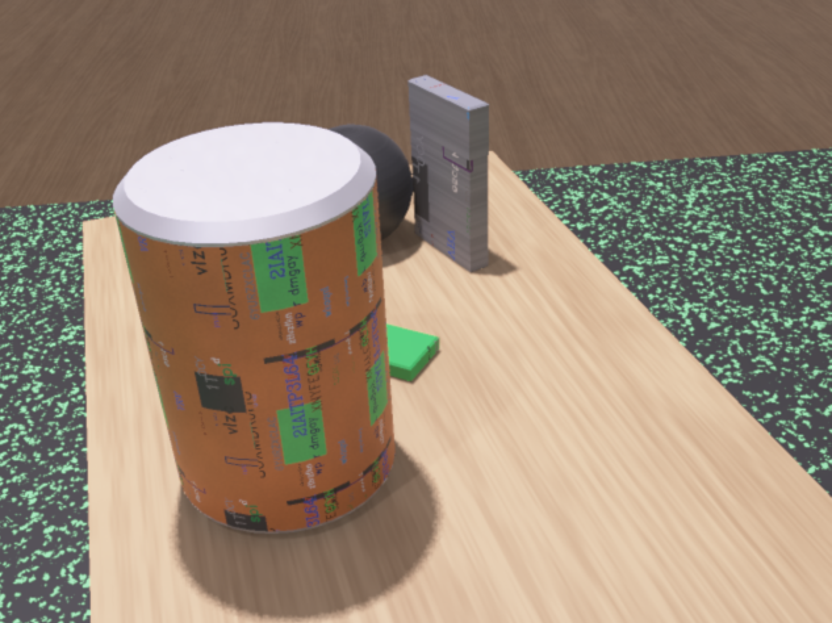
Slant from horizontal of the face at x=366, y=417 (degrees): 90
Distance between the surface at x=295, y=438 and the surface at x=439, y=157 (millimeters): 185
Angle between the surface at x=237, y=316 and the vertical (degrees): 0
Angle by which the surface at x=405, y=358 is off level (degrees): 1
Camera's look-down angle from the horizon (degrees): 32
